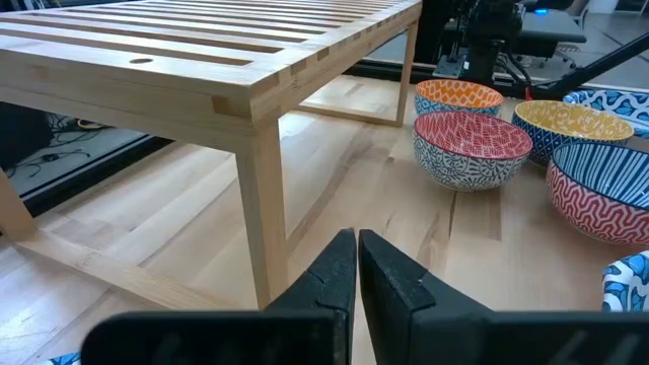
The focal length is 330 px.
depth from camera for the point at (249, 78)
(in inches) Approximately 4.5 inches.
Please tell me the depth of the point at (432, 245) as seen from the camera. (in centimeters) Approximately 29.1 centimeters.
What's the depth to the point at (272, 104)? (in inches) Approximately 5.0 inches.
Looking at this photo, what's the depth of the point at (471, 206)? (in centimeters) Approximately 33.9 centimeters.
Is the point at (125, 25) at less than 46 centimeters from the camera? Yes.
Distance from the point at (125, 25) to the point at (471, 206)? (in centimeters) Approximately 33.1 centimeters.
